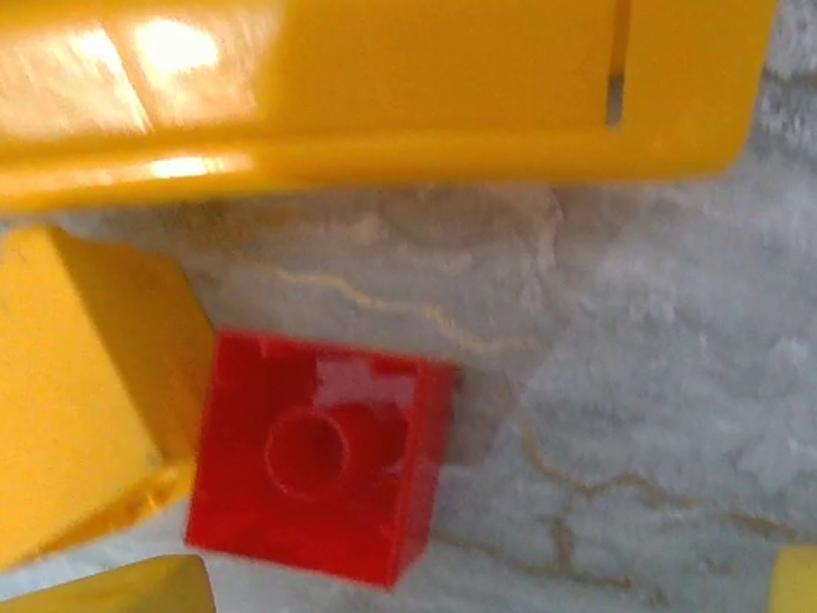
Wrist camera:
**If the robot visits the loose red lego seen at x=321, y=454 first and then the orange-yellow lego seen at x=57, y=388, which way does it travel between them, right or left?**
Left

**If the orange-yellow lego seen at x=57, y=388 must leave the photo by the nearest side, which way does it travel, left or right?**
Left

